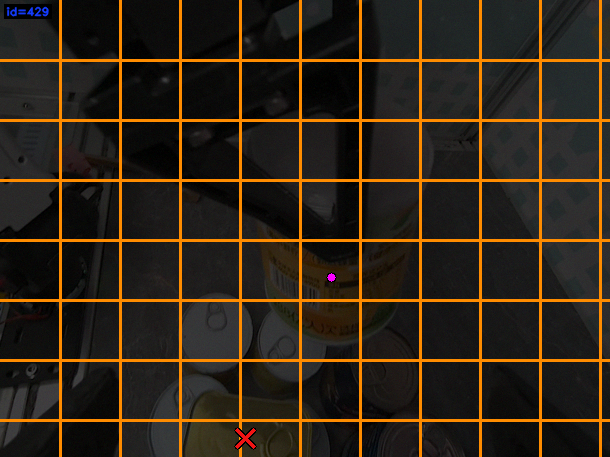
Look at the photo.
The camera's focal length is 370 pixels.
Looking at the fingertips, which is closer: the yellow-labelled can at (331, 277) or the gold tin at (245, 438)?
the yellow-labelled can
